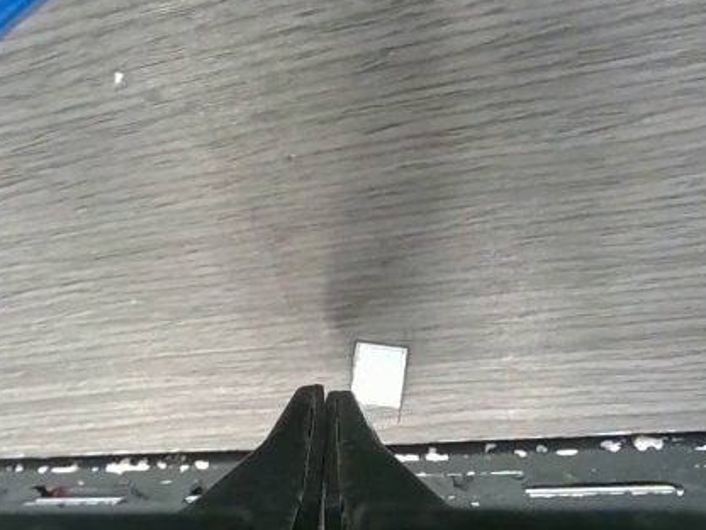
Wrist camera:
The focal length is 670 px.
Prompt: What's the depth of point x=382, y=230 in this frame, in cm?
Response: 13.5

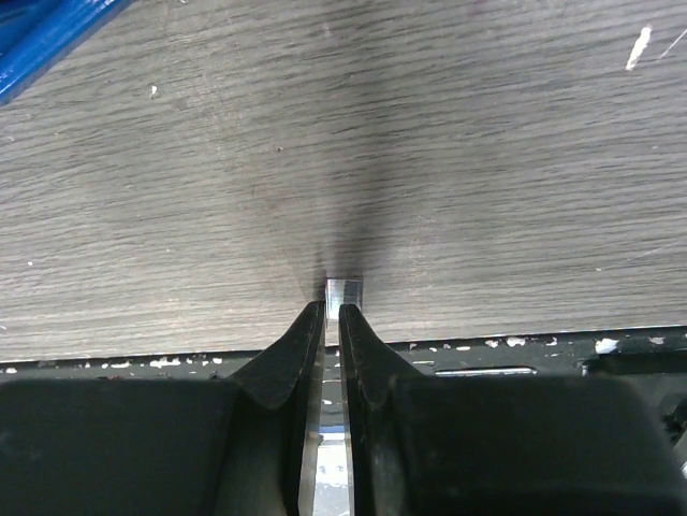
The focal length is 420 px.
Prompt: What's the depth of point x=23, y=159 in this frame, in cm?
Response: 12.3

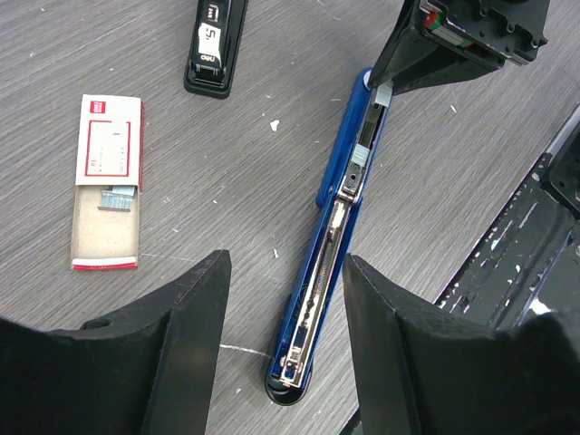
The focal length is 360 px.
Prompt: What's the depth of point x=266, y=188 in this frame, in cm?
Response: 27.1

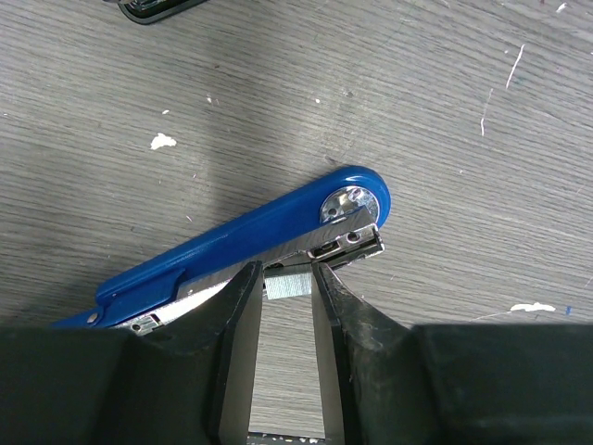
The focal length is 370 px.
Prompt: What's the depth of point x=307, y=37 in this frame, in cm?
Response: 14.1

